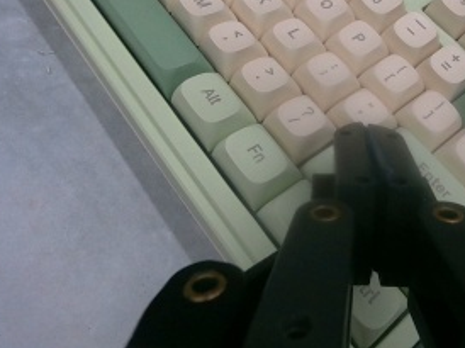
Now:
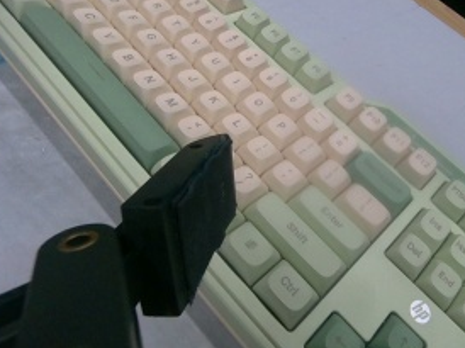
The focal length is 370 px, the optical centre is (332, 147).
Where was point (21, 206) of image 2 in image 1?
[15, 140]
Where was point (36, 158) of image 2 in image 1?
[39, 79]
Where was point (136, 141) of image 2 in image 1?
[150, 55]
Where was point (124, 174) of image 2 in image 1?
[136, 101]
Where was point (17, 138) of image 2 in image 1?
[18, 52]
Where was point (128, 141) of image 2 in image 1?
[141, 56]
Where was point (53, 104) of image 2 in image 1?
[53, 5]
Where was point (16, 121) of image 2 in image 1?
[18, 30]
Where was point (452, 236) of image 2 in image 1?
out of view
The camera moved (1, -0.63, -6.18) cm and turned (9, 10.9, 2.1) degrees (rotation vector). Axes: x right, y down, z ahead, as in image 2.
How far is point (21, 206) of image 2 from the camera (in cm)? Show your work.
Match in image 1: (15, 140)
Lens distortion: small
With the camera's turn undone = (15, 140) rotated by (-9, -10.9, -2.1) degrees = (-138, 220)
Shift in x = -138 - 21 = -159 px
Pixels from centre = -138 - 332 = -470 px
Depth = (focal length · move right - pixels from centre · move ahead) / shift = (370 · 1 - (-470) · (-6.18)) / (-159) = (370 - 2904.6) / (-159) = -2534.6 / (-159) = 15.9 cm
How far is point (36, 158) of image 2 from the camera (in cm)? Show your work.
Match in image 1: (39, 79)
Lens distortion: small
With the camera's turn undone = (39, 79) rotated by (-9, -10.9, -2.1) degrees = (-93, 145)
Shift in x = -93 - 36 = -129 px
Pixels from centre = -93 - 332 = -425 px
Depth = (focal length · move right - pixels from centre · move ahead) / shift = (370 · 1 - (-425) · (-6.18)) / (-129) = (370 - 2626.5) / (-129) = -2256.5 / (-129) = 17.5 cm
